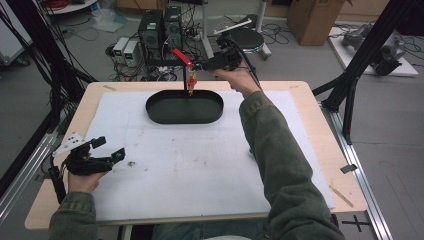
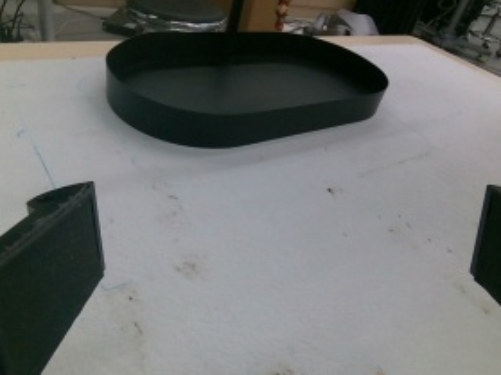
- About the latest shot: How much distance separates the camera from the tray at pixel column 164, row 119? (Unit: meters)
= 0.288
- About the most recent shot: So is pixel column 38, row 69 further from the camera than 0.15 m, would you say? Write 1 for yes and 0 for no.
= 1
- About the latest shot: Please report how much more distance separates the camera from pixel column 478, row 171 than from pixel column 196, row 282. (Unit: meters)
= 0.184
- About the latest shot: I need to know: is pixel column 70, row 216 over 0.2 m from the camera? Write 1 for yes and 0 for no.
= 0
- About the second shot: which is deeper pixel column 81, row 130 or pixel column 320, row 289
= pixel column 81, row 130
